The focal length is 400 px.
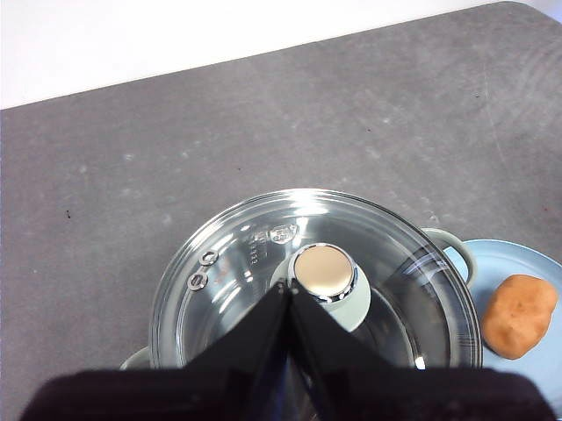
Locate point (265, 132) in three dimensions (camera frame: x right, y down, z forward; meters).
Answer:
(-0.036, -0.129, 0.650)

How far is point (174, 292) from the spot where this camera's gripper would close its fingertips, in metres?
0.210

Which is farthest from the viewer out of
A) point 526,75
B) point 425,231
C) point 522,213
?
point 526,75

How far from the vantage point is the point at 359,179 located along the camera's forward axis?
58.5 centimetres

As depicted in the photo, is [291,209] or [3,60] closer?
[291,209]

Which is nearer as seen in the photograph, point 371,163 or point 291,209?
point 291,209

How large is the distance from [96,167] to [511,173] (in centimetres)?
61.7

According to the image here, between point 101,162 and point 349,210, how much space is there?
41.0 cm

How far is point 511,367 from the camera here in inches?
16.00

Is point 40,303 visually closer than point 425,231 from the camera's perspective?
No

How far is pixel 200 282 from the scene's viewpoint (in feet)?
1.094

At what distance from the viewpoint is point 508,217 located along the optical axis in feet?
1.784

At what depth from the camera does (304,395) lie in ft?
0.320

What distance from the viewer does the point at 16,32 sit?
59.2 centimetres

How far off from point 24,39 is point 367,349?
2.381 feet

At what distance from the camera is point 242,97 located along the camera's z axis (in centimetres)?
71.0

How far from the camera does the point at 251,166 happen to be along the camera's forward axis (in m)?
0.598

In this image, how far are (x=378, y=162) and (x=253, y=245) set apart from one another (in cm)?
31.3

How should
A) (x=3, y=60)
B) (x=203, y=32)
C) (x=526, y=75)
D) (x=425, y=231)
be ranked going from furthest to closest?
(x=526, y=75), (x=203, y=32), (x=3, y=60), (x=425, y=231)

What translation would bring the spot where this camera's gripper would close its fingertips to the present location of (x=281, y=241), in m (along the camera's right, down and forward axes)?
(-0.006, 0.002, 0.243)

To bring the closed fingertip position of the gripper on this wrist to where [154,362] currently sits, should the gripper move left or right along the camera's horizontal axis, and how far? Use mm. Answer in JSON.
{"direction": "left", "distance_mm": 93}

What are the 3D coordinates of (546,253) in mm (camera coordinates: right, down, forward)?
(327, 54, 506)

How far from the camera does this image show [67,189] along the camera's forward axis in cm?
55.9

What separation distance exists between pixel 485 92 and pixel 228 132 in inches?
18.81

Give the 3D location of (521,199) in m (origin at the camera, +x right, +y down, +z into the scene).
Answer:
(0.330, -0.016, 0.566)

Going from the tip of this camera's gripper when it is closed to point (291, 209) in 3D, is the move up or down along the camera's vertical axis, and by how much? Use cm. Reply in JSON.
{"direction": "up", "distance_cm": 2.9}

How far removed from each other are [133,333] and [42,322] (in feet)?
0.329
